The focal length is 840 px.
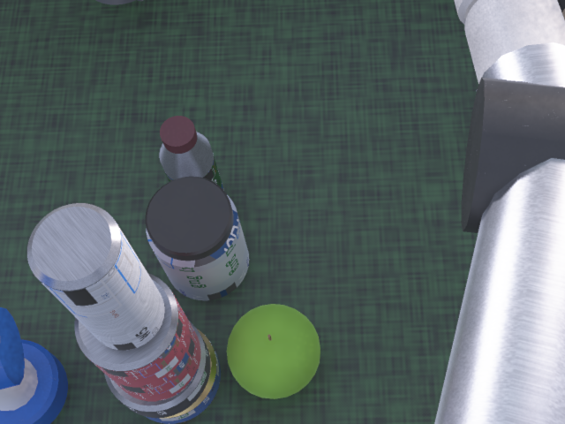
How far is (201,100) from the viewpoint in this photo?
2.870 ft

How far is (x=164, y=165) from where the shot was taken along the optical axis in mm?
740

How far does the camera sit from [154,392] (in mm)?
646

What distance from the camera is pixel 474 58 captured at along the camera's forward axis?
582 millimetres

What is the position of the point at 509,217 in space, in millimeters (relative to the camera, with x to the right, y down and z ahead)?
(126, 3, 460)

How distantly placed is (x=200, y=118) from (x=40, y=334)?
26.6 cm

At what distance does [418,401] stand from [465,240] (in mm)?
161

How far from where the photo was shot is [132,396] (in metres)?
0.67

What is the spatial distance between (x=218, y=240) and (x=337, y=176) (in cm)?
18.7

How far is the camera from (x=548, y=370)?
0.39 m

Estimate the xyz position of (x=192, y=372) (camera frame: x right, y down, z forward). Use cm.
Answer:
(-7.2, 12.7, 66.6)

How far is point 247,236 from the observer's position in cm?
80.7

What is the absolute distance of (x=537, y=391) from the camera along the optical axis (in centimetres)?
38.7

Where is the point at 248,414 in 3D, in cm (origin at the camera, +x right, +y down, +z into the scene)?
(-3.0, 17.8, 73.7)

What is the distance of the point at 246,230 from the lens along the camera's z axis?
2.657ft

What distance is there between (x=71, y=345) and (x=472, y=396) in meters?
0.47
